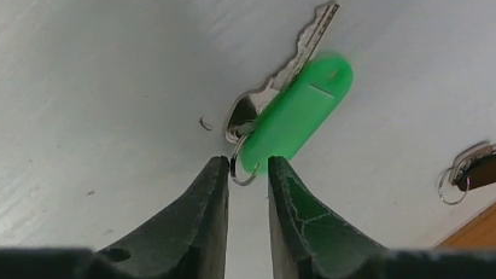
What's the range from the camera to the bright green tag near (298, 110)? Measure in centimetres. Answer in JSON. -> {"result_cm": 14.9}
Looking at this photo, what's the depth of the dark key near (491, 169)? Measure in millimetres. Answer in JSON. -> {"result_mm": 224}
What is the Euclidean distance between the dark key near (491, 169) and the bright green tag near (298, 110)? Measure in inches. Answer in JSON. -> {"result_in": 5.0}
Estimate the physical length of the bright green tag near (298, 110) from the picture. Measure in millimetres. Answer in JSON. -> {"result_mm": 49}
